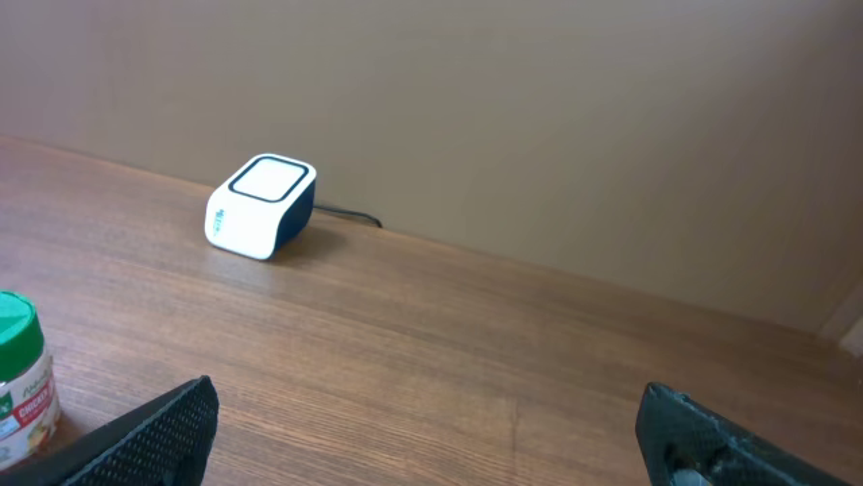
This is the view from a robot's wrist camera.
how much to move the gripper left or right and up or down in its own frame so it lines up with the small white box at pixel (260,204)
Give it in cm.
19.0 centimetres to the left, 9.5 centimetres down
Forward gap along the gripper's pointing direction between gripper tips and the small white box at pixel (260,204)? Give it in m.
0.390 metres
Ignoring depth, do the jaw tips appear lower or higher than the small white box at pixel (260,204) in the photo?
lower
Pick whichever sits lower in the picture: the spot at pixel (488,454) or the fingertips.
the spot at pixel (488,454)
